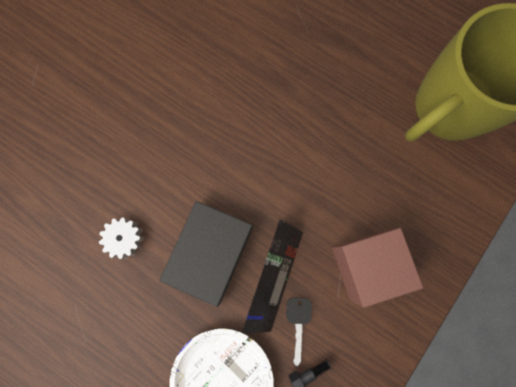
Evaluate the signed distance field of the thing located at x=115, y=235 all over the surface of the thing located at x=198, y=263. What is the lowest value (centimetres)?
around 3.1 centimeters
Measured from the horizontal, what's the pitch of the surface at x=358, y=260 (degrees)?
around 0 deg
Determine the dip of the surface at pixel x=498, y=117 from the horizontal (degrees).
around 89 deg
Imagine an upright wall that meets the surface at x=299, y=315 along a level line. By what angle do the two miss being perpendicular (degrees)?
around 0 deg
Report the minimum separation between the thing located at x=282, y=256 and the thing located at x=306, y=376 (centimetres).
around 3.5 centimeters
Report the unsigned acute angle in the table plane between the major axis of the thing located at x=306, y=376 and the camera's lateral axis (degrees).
around 30 deg
